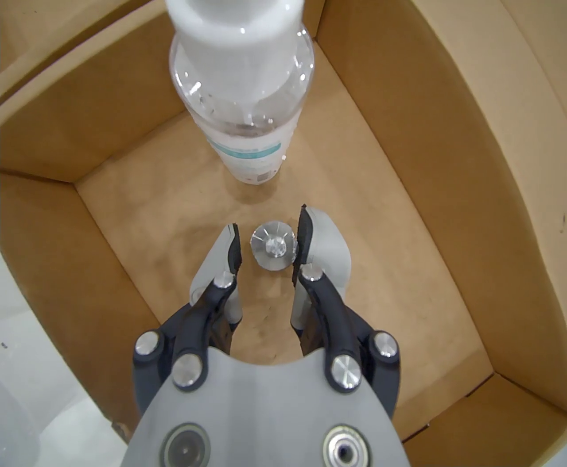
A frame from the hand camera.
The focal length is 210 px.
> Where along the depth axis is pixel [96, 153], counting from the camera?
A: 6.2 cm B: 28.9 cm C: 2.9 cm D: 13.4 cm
D
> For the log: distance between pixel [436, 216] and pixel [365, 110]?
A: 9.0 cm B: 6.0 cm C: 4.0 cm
A
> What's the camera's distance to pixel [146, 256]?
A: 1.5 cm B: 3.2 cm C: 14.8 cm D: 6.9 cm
C
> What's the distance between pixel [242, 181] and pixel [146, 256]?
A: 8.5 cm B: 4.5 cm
A
